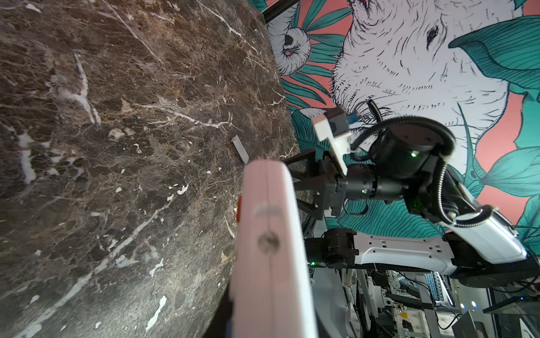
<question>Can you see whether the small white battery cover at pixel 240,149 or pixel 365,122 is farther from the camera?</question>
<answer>Pixel 365,122</answer>
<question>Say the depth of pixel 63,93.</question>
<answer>18.4 cm</answer>
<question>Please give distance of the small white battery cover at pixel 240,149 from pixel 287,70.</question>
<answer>52.9 cm</answer>
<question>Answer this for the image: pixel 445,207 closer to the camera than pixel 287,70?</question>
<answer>Yes</answer>
